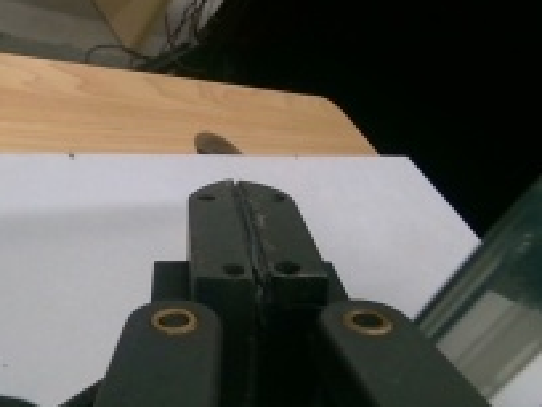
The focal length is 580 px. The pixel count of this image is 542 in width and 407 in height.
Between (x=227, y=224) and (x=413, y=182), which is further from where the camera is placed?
(x=413, y=182)

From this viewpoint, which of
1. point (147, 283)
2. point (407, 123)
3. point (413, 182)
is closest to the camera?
point (147, 283)

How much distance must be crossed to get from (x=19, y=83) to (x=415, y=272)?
0.967 ft

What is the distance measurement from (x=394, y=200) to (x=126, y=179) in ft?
0.877

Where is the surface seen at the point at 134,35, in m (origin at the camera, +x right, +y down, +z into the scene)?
(-0.427, -0.522, 1.762)

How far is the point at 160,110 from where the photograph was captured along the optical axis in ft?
1.317

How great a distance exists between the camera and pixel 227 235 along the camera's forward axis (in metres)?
0.099

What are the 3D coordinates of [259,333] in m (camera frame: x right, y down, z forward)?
(-0.002, 0.019, 0.085)

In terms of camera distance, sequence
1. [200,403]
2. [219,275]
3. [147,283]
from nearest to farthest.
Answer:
[200,403], [219,275], [147,283]

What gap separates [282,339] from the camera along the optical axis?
8.5 centimetres

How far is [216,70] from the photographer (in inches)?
57.98

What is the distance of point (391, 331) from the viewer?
74 mm

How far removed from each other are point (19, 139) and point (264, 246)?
23.9cm

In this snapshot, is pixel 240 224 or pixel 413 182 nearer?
pixel 240 224

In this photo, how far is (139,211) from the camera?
0.919ft

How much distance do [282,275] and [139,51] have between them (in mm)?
1827

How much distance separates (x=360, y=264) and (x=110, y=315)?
201 millimetres

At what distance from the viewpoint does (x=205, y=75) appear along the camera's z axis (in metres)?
1.483

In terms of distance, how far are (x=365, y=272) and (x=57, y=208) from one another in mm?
213

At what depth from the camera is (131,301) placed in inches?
9.33

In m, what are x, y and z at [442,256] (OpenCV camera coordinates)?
(0.130, 0.042, 0.475)

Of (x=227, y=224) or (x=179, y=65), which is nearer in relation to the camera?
(x=227, y=224)

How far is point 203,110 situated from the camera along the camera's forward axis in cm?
44.0
